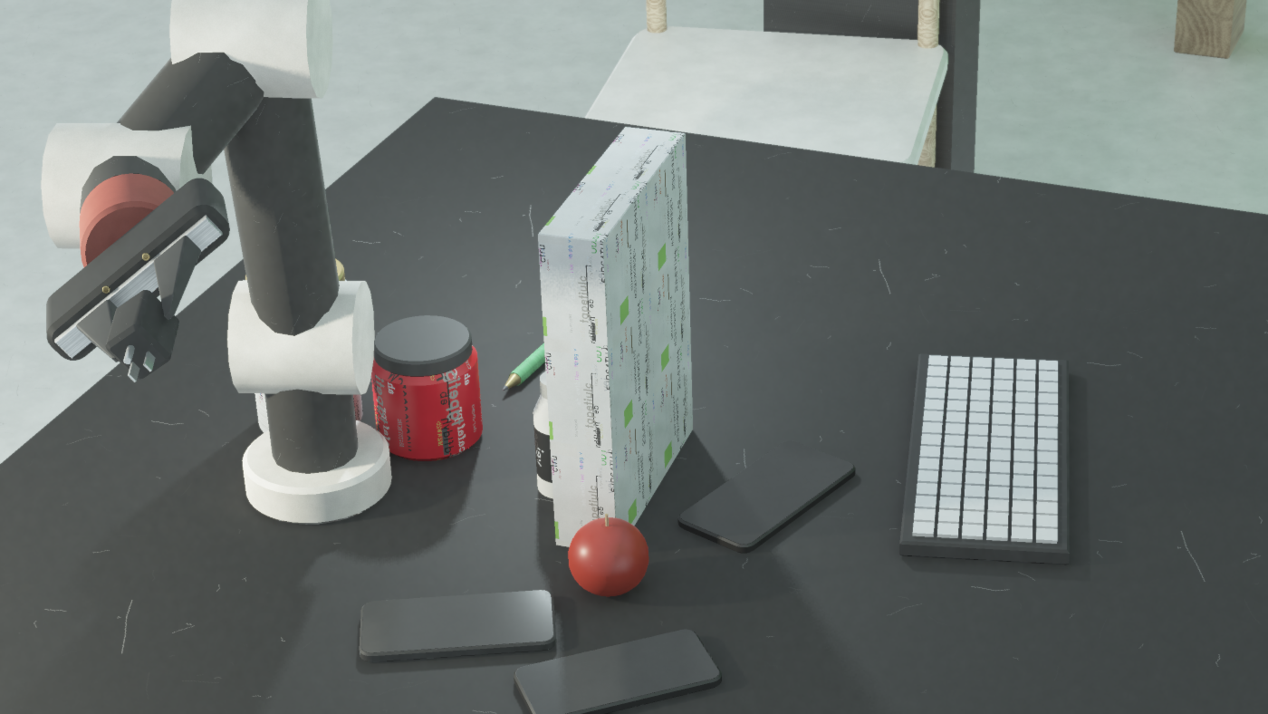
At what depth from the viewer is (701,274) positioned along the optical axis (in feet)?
7.752

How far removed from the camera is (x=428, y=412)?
6.746ft

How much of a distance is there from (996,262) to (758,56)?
3.567 ft

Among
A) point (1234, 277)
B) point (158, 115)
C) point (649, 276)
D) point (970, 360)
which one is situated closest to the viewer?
point (158, 115)

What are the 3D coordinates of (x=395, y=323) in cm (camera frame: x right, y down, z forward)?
(-20.1, -2.9, 209.7)

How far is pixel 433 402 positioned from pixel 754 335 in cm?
34.7

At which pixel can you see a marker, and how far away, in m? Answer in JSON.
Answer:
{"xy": [526, 368], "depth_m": 2.194}

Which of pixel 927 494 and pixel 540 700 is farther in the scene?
pixel 927 494

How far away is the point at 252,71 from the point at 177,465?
446 mm

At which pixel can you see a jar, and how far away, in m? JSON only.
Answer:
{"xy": [427, 388], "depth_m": 2.045}

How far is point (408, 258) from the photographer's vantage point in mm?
2413

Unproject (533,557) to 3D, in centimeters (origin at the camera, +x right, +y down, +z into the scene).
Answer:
(-7.9, 15.7, 195.5)

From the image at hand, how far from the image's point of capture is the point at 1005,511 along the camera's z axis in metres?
1.959

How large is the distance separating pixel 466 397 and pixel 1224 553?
0.624m

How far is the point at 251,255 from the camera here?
1.905 m

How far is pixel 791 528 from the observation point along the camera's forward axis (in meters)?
1.978

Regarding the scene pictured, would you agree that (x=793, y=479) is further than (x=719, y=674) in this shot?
Yes

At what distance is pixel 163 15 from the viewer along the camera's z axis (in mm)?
4858

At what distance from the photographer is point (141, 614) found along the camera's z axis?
6.250 feet
